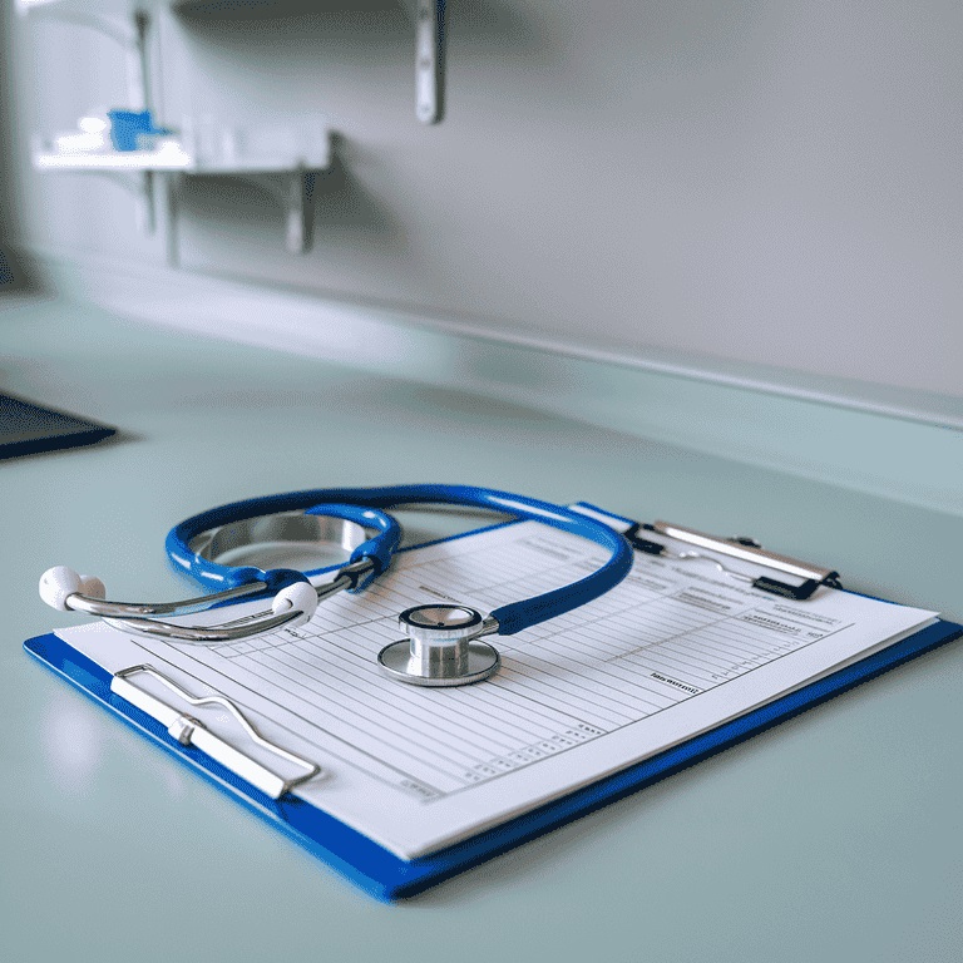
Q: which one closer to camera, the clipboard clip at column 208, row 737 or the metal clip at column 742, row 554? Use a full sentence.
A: Comparing how far the clipboard clip at column 208, row 737 and the metal clip at column 742, row 554 are from the camera, the nearer is the clipboard clip.
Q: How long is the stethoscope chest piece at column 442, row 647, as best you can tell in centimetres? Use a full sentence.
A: At full length, the stethoscope chest piece at column 442, row 647 measures close to 4.4cm.
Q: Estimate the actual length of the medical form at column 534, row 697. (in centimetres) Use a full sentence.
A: The overall length of the medical form at column 534, row 697 works out to 31.9cm.
